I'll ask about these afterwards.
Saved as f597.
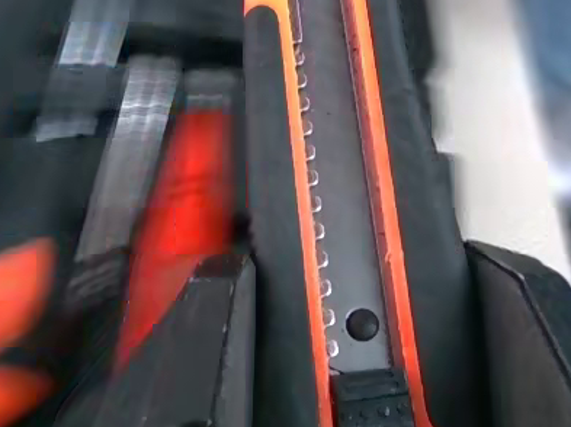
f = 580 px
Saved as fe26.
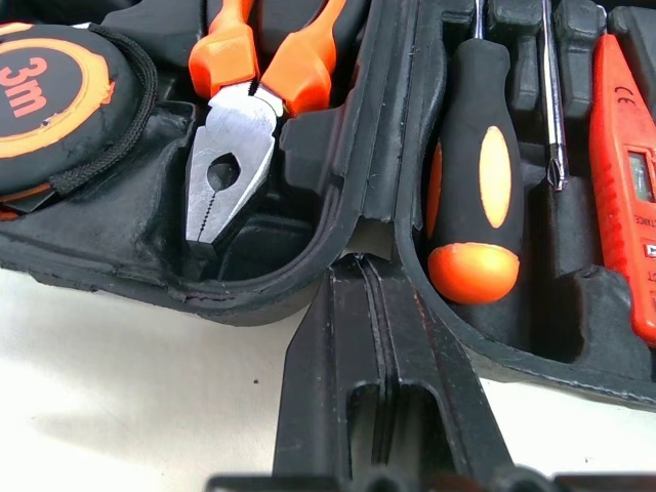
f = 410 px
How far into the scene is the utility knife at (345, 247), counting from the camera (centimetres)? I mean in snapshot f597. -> About 9.1 cm.
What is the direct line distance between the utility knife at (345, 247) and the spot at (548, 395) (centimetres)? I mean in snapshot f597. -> About 4.0 cm.
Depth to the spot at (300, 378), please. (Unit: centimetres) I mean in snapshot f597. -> About 7.8 cm.
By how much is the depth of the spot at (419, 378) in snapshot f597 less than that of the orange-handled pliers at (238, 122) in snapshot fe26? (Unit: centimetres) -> 3.1 cm.
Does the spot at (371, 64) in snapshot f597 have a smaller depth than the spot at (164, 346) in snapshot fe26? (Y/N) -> Y.
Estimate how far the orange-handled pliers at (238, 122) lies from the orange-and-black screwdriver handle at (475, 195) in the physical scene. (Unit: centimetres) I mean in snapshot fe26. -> About 6.6 cm.
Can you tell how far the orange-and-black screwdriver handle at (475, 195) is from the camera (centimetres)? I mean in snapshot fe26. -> About 10.5 cm.
